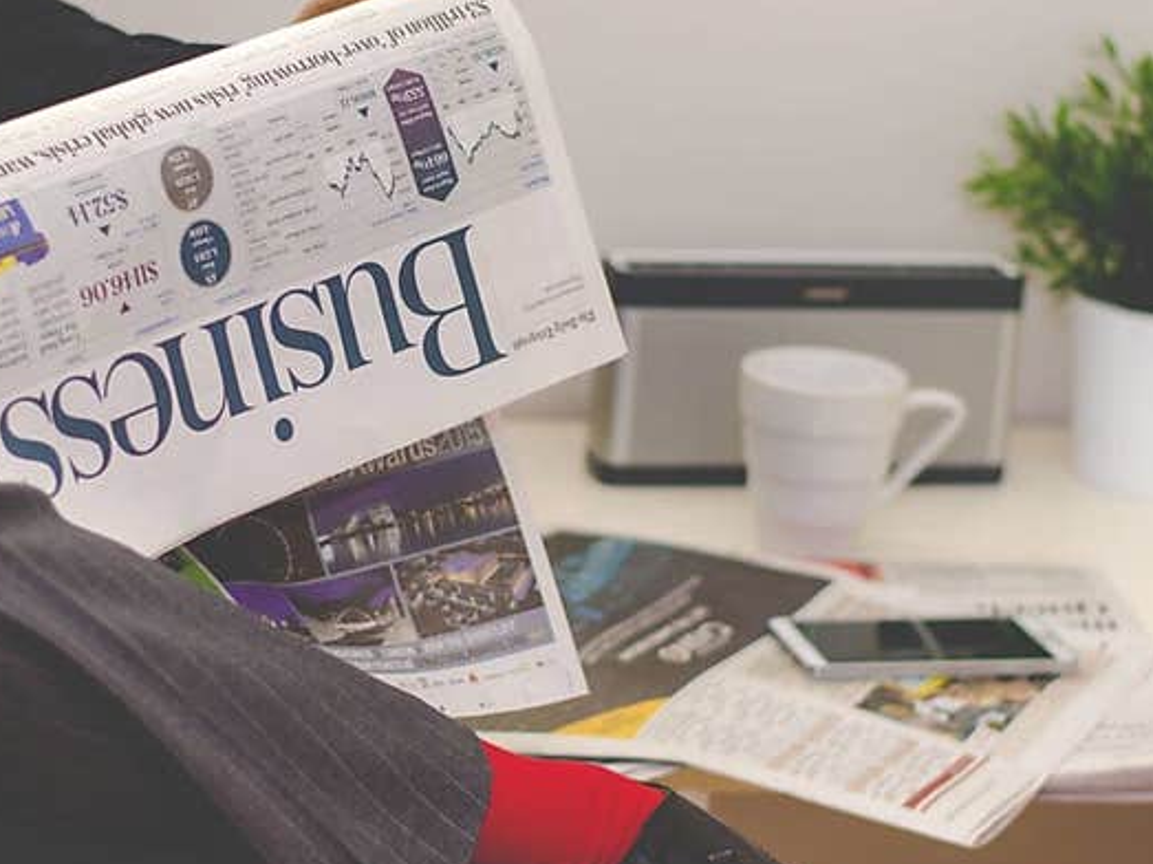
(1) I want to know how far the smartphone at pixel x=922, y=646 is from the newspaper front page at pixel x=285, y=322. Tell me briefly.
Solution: 43 cm or so.
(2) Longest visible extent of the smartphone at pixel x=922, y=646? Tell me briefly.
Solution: 17 cm, roughly.
